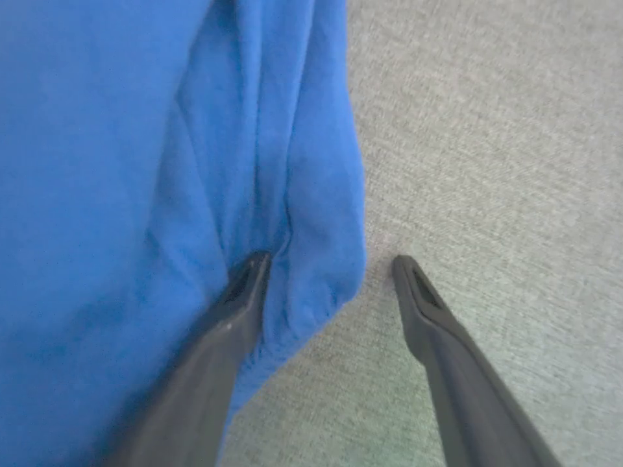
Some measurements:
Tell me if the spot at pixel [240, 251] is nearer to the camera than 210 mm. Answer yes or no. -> Yes
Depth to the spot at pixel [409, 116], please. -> 108 mm
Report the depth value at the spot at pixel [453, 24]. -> 114 mm
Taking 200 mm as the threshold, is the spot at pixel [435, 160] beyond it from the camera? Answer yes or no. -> No
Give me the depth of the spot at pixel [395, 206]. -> 105 mm
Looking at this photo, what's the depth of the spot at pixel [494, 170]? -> 108 mm
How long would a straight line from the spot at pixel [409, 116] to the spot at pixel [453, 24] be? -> 41 mm
